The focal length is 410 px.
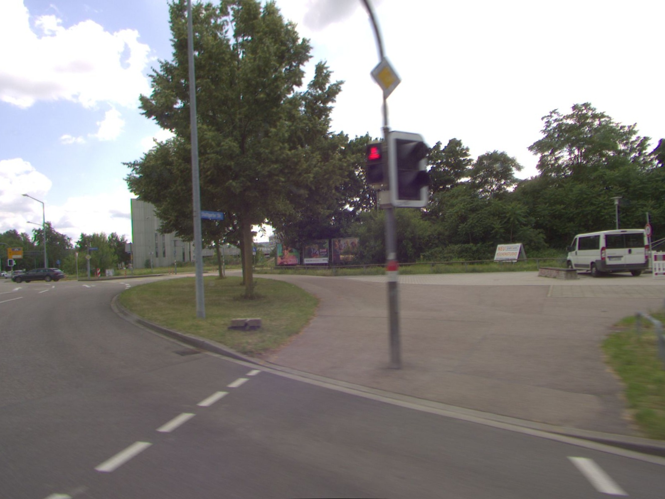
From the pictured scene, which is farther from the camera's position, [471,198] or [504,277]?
[471,198]

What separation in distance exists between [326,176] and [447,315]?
6.80 meters

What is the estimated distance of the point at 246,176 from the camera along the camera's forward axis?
13320 millimetres

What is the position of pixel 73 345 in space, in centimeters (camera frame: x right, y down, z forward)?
(-509, 181, 806)

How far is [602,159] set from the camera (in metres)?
43.8

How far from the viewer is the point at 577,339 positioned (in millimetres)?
6876

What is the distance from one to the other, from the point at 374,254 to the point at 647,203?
24.2 metres

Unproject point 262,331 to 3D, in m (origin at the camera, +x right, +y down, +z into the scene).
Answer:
(-1.47, 1.67, 8.59)

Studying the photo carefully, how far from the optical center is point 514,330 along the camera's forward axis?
7848 millimetres

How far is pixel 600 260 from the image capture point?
1933 cm

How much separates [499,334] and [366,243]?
35.3 m

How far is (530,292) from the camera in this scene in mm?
14058

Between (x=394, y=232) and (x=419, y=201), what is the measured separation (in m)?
34.6

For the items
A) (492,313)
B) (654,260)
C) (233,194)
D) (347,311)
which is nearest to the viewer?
(492,313)

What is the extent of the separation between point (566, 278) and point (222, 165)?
16291 millimetres

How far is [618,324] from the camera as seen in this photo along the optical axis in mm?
7812

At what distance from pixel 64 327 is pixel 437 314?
9.36 m

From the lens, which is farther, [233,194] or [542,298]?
[233,194]

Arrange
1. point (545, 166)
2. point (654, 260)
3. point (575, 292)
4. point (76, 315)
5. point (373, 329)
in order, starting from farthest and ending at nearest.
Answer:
point (545, 166) → point (654, 260) → point (575, 292) → point (76, 315) → point (373, 329)

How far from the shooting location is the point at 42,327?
10.3 metres

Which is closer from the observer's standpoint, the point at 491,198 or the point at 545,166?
the point at 491,198

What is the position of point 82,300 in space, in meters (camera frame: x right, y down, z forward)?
(-10.70, 2.10, 17.54)

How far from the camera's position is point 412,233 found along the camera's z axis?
41.5 m
